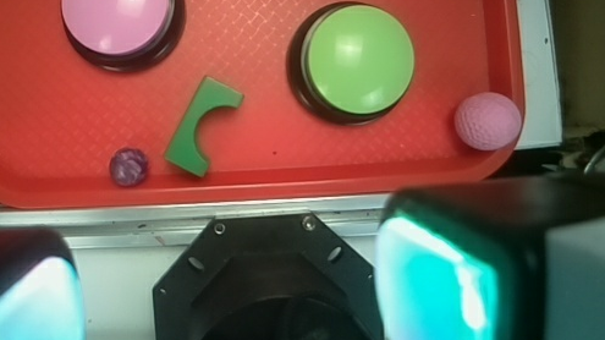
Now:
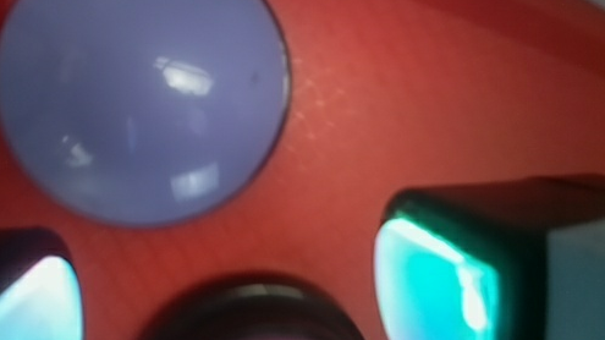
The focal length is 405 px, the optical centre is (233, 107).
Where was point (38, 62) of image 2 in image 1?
out of view
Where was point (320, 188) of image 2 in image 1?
out of view
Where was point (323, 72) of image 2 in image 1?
out of view
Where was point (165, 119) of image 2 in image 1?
out of view
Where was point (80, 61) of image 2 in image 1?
out of view
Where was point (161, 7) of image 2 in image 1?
out of view
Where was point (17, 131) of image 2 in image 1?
out of view
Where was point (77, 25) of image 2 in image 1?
out of view
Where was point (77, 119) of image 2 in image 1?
out of view
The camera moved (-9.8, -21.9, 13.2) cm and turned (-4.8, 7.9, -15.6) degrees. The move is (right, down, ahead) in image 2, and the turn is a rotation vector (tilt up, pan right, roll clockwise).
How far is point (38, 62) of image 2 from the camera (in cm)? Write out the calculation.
Match in image 1: out of view, so can't triangulate
Depth by eye: about 9.5 cm
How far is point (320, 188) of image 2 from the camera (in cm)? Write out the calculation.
Match in image 1: out of view, so can't triangulate
Depth by eye: about 14.3 cm
